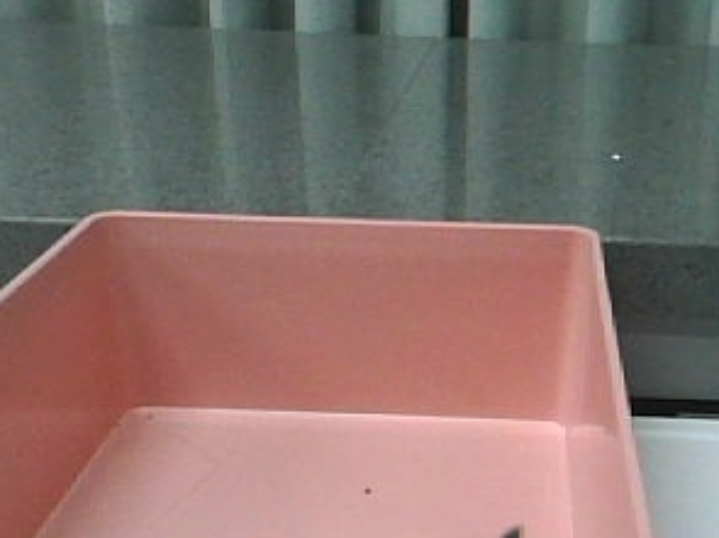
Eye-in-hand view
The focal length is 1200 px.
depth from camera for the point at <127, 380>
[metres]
The camera is 0.595 m from the point at <127, 380>.

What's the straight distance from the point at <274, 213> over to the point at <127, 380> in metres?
Straight line: 0.109 m.

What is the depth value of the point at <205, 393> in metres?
Estimated at 0.598 m.

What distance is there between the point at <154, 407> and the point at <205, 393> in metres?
Best guess: 0.027 m.

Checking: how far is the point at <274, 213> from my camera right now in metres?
0.607 m or so.

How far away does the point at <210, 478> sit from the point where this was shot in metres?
It's about 0.537 m away.

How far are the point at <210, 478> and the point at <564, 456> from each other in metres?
Somewhere around 0.161 m.

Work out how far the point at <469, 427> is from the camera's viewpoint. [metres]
0.577 m.

